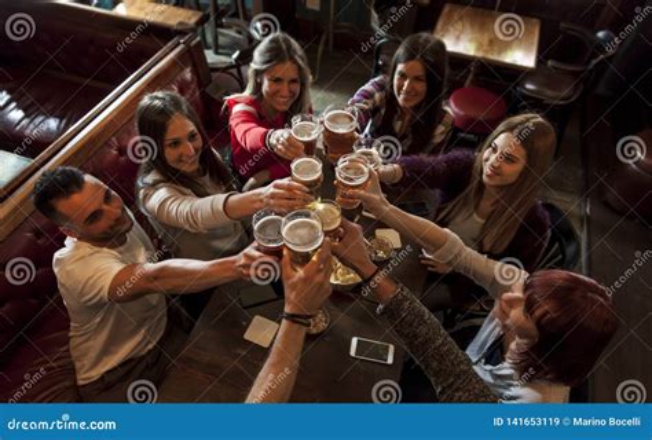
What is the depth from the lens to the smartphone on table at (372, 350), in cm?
179.1
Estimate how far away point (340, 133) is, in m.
2.100
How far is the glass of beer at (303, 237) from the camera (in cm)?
150.3
